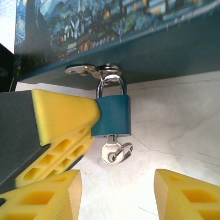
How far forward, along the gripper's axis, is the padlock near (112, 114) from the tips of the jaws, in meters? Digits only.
0.026
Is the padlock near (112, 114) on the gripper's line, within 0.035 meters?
Yes.
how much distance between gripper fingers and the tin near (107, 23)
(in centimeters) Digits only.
7.4
